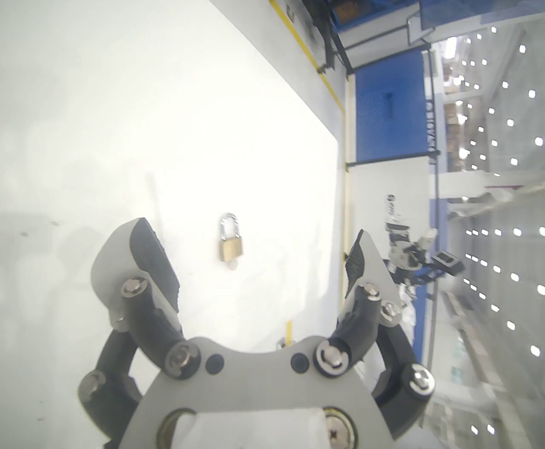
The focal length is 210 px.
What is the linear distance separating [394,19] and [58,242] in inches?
142.46

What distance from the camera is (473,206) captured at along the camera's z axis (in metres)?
3.599

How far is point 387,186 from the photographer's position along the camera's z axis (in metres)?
2.732

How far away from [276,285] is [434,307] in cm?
312.6

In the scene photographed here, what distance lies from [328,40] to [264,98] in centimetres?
255.1

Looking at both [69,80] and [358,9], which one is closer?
[69,80]

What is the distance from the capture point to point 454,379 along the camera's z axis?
3.087 m

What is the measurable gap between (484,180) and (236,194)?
490.5 cm

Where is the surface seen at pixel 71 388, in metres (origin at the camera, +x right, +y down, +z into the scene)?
(-0.193, 0.164, 0.181)

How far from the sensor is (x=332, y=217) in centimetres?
77.6

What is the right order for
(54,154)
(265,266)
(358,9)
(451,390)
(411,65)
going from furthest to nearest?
(451,390)
(411,65)
(358,9)
(265,266)
(54,154)

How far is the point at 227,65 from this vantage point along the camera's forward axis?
1.057 feet

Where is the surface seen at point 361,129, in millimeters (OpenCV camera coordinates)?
(1427, -1395, 2953)

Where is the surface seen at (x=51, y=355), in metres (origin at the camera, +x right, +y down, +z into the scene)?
(-0.198, 0.122, 0.170)

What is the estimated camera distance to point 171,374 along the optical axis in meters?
0.054

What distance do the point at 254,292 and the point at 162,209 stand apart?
25.0 cm

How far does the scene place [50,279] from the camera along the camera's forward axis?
170mm

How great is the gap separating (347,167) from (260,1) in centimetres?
223.2

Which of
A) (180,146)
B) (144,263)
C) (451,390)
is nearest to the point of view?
(144,263)

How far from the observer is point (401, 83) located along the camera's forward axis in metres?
2.621

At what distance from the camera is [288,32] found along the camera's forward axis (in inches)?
71.00

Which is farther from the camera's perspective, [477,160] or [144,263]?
[477,160]

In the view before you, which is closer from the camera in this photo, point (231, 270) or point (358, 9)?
point (231, 270)
